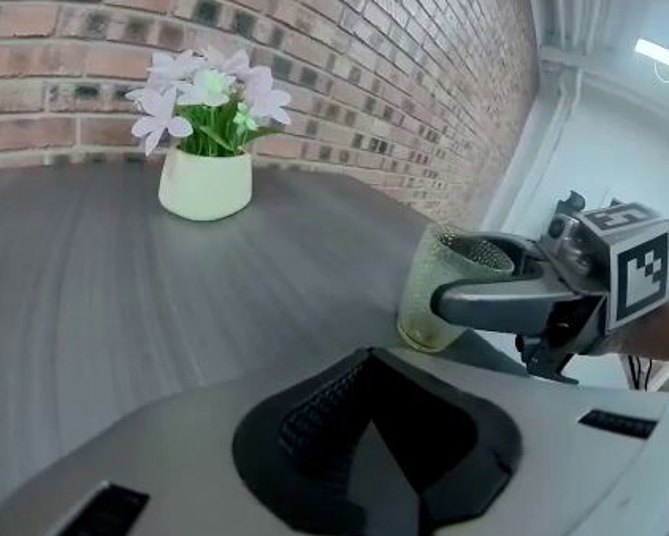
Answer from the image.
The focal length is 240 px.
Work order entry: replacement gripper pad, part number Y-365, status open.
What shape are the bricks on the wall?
The bricks are rectangular.

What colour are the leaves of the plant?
The leaves are green.

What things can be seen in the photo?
The photo shows a pot of flowers, a textured cup, a robot gripper with a patterned marker, a table and a brick wall.

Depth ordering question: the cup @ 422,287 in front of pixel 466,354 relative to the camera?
Yes

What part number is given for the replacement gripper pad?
The part number is Y-365.

